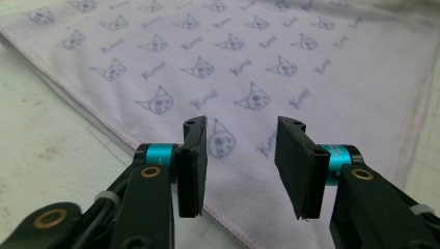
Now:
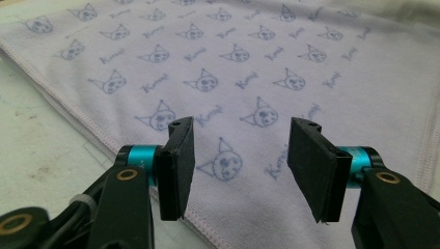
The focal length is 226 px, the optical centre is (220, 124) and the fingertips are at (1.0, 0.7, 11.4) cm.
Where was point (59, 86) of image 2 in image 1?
[62, 74]
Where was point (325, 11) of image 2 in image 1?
[318, 1]
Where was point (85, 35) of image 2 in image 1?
[85, 26]
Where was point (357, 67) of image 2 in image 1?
[347, 55]
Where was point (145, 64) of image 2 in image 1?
[144, 53]
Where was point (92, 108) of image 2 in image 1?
[95, 94]
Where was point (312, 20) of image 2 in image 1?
[306, 10]
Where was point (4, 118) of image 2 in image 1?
[11, 104]
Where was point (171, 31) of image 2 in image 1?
[169, 22]
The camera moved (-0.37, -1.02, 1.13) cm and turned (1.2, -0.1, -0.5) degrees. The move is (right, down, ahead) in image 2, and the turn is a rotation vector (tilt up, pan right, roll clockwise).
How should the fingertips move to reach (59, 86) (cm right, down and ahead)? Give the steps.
In image 1: (62, 74)
Lens distortion: small
Corrected for the turn = (62, 74) rotated by (-1.2, 0.1, 0.5) degrees = (64, 78)
Shift in y = 78 - 86 = -8 px, too small to triangulate
Depth ~ 19.9 cm
Right of the camera = (x - centre x) * depth / focal length = (59 - 220) * 19.9 / 226 = -14.2 cm
Down from the camera = (y - centre y) * depth / focal length = (86 - 124) * 19.9 / 226 = -3.3 cm
Offset = (right, down, depth) - fingertips = (-14.2, -3.3, 19.9) - (1.0, 0.7, 11.4) = (-15.2, -4.0, 8.5) cm
Between the fingers? no
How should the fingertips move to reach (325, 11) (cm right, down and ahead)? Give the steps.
In image 1: (318, 1)
Lens distortion: small
Corrected for the turn = (318, 1) rotated by (-1.2, 0.1, 0.5) degrees = (318, 8)
Shift in x = 318 - 325 = -7 px, too small to triangulate
Depth ~ 28.2 cm
Right of the camera ~ 13.3 cm
Down from the camera ~ -14.2 cm
Offset = (right, down, depth) - fingertips = (13.3, -14.2, 28.2) - (1.0, 0.7, 11.4) = (12.3, -14.9, 16.8) cm
Between the fingers? no
